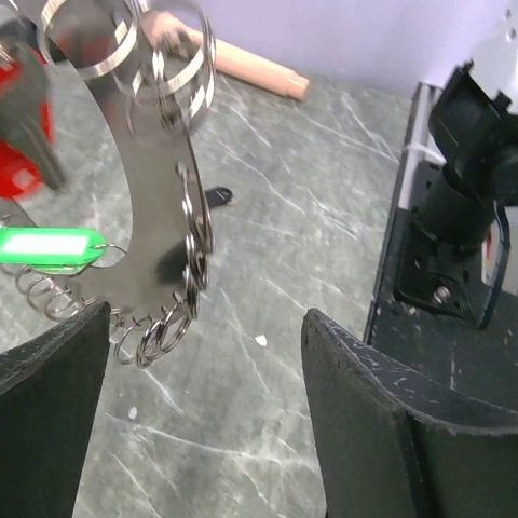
If I flick the red key @ (3, 173) sideways toward whichever left-or-right border of the image is farthest, does it go right or left?
a) left b) right
b)
To move the green tag @ (57, 248) farther from the frame's centre, would a right or left pan of the camera help?
a) left b) right
b)
